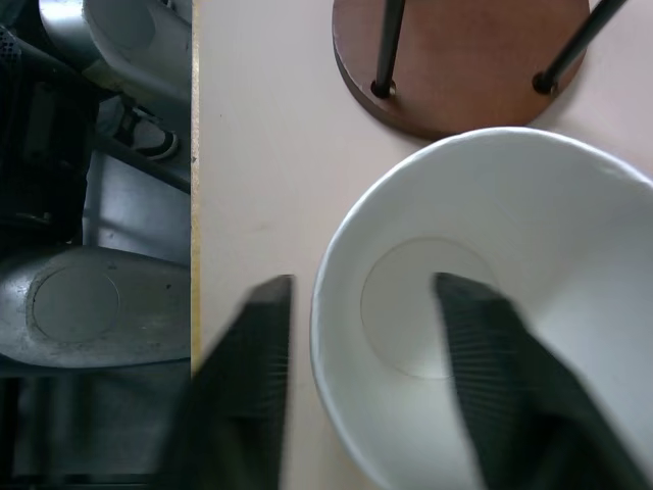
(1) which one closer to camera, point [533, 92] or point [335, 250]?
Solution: point [335, 250]
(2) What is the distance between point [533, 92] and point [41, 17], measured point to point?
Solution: 344 mm
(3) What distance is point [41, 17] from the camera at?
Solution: 302 mm
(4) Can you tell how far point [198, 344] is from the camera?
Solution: 160 mm
